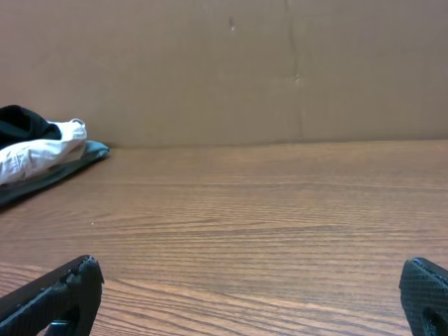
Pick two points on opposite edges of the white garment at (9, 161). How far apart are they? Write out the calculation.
Physical size: about 6.0 cm
Endpoints: (5, 148), (17, 180)
Size in pixels = sqrt((17 - 5)^2 + (180 - 148)^2) = 34 px
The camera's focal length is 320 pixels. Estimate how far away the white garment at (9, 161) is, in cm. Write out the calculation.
Depth = focal length * physical size / size in pixels = 320 * 6.0 / 34 = 56.5 cm
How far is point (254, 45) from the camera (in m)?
0.57
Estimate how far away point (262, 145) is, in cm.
66.7
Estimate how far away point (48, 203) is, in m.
0.58
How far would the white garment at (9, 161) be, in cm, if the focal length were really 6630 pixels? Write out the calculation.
Depth = focal length * physical size / size in pixels = 6630 * 6.0 / 34 = 1170.0 cm
